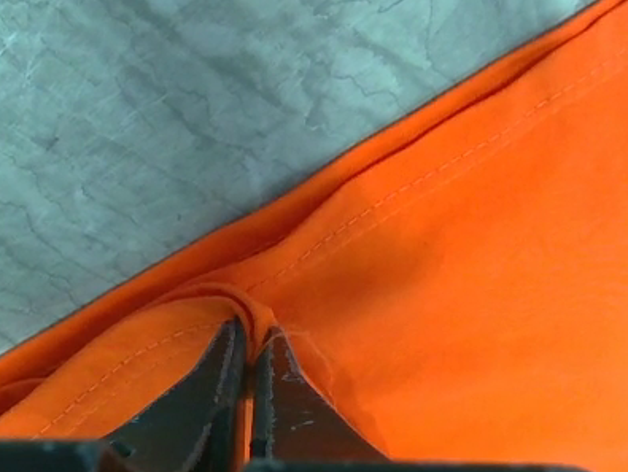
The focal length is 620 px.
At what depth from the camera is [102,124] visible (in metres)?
0.133

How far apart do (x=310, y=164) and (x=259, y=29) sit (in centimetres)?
3.5

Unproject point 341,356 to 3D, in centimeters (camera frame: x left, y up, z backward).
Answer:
(-0.8, -3.6, -18.6)

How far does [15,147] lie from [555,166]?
13.9cm

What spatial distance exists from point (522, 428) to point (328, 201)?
5.46 inches

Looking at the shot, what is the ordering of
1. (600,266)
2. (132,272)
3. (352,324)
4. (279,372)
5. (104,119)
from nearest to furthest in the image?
1. (279,372)
2. (104,119)
3. (132,272)
4. (352,324)
5. (600,266)

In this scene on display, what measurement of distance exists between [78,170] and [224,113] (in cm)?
3.5

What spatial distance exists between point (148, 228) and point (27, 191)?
0.094 feet

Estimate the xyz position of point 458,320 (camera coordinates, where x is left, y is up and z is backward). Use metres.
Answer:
(-0.045, -0.027, -0.196)

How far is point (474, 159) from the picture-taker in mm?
167

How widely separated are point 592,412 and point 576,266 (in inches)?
3.18

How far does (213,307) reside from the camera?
155mm

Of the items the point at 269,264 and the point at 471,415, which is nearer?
the point at 269,264

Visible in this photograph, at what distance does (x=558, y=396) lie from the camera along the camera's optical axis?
234mm

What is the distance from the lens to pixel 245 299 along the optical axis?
0.158 meters

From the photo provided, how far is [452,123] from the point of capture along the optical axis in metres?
0.159

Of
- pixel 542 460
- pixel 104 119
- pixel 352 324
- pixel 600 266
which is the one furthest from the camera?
pixel 542 460

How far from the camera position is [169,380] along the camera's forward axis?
15.9 cm

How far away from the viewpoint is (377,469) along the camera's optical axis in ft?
0.108

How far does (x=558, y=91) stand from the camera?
165 mm

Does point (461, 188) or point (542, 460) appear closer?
point (461, 188)

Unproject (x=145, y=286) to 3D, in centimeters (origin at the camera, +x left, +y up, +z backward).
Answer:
(4.3, -1.3, -15.5)

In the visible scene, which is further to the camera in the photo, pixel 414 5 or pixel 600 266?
pixel 600 266
